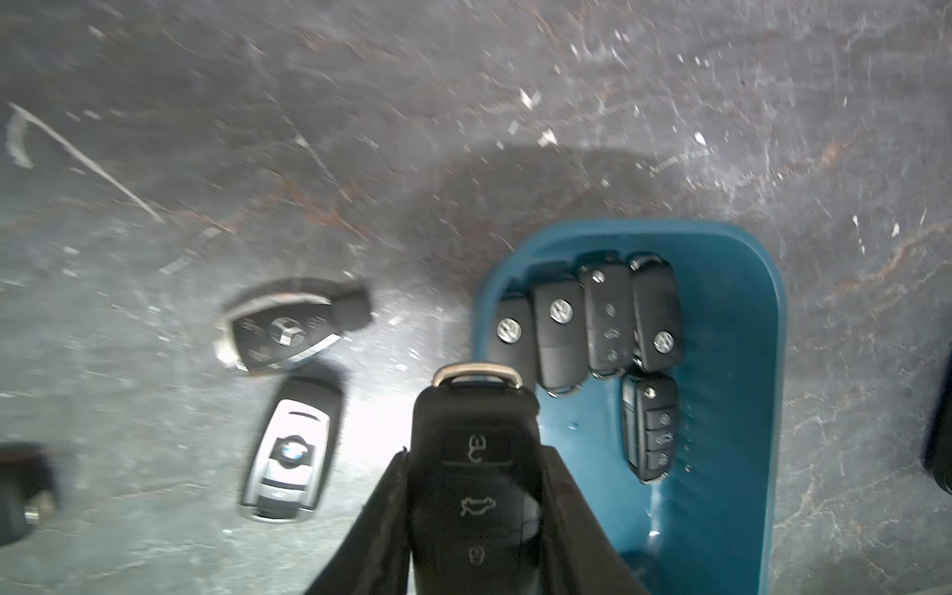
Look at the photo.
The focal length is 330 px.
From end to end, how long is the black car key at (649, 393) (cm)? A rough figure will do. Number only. 7
